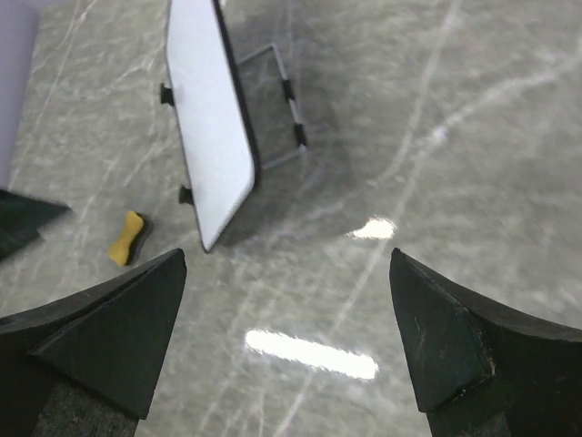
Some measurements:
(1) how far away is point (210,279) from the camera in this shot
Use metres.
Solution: About 0.433 meters
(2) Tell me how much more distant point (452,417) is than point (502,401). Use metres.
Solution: About 0.022 meters
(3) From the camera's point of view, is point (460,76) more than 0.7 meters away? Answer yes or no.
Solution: No
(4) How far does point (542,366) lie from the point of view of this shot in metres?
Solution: About 0.055 meters
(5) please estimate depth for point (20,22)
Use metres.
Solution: About 0.675 meters
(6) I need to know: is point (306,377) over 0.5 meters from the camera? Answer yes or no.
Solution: No
